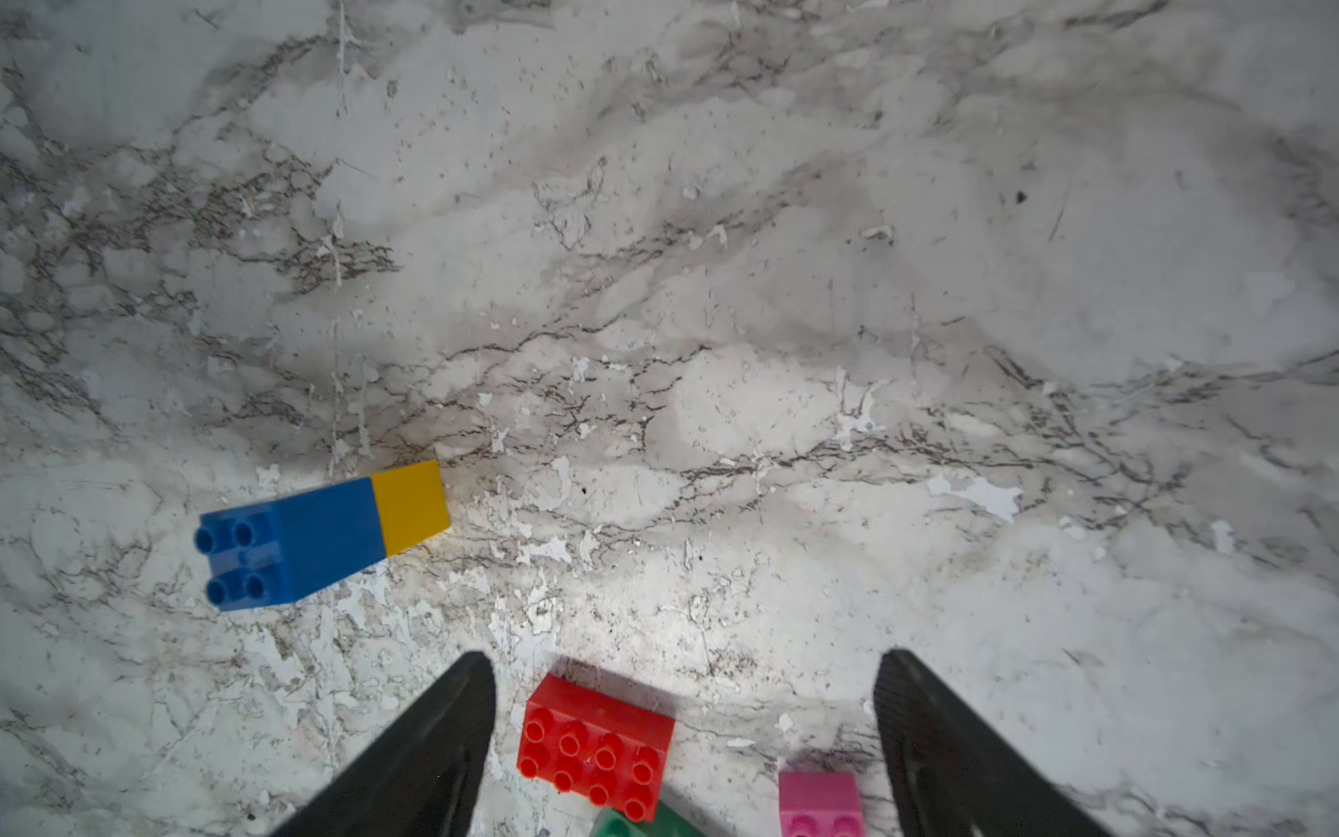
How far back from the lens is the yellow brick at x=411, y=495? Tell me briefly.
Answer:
Looking through the camera, the yellow brick at x=411, y=495 is about 20.5 cm away.
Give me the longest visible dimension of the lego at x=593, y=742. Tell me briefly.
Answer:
In the real world, the longest dimension of the lego at x=593, y=742 is about 6.2 cm.
